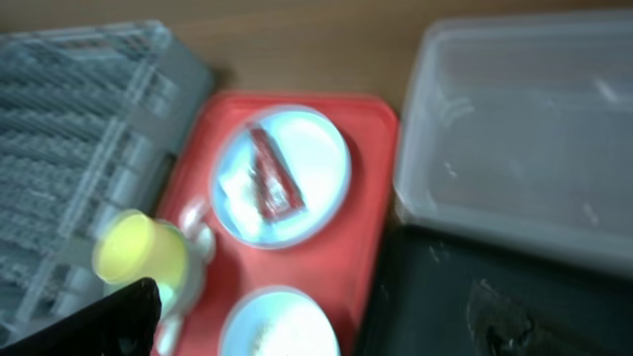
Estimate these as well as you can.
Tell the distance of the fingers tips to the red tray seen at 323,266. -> 0.267m
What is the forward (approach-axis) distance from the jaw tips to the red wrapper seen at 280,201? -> 0.262m
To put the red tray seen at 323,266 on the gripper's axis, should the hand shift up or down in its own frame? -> down
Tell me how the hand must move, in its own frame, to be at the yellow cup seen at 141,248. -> left 0.177m, down 0.131m, forward 0.194m
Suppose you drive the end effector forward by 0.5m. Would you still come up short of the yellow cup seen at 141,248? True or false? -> false
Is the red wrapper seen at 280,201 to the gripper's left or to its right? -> left
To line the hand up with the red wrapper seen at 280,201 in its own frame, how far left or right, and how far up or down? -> left 0.041m, down 0.112m
